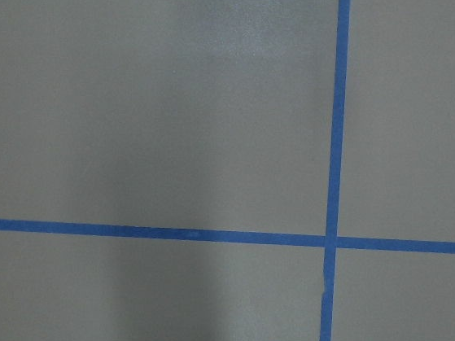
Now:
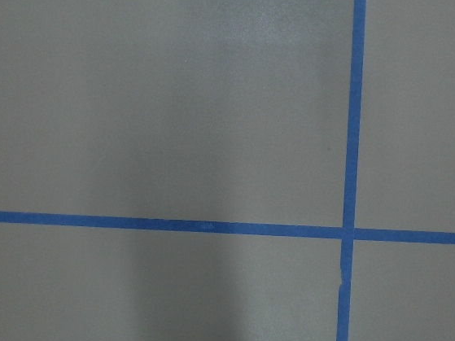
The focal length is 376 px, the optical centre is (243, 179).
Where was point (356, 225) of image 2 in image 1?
[338, 234]
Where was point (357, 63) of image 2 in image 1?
[341, 76]
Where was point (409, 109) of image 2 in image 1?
[389, 122]
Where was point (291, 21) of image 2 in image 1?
[277, 35]
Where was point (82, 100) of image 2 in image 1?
[70, 108]
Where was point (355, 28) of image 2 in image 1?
[338, 43]
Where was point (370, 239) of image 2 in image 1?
[352, 247]
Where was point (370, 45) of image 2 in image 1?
[353, 59]
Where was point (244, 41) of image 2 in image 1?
[231, 53]
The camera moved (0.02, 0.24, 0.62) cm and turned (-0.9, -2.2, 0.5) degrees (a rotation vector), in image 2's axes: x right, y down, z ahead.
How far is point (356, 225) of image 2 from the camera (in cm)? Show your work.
Same point in image 1: (338, 234)
Lens distortion: small
Without the rotation = (338, 234) rotated by (0.9, 2.2, -0.5) degrees = (354, 228)
Shift in y = 228 - 225 = 3 px, too small to triangulate
Estimated depth: about 32.3 cm
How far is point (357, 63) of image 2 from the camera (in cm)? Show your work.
Same point in image 1: (341, 76)
Lens distortion: small
Without the rotation = (341, 76) rotated by (0.9, 2.2, -0.5) degrees = (356, 68)
Shift in y = 68 - 63 = 5 px, too small to triangulate
Estimated depth: about 31.9 cm
